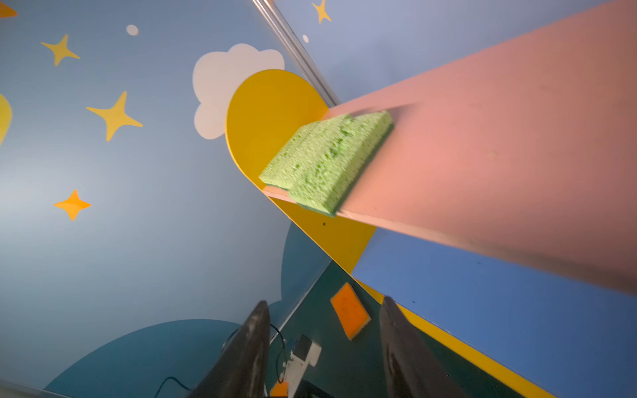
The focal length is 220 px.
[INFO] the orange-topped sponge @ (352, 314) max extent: 4.4 inches
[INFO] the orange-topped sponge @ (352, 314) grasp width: 2.8 inches
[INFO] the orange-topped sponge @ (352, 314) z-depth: 22.3 inches
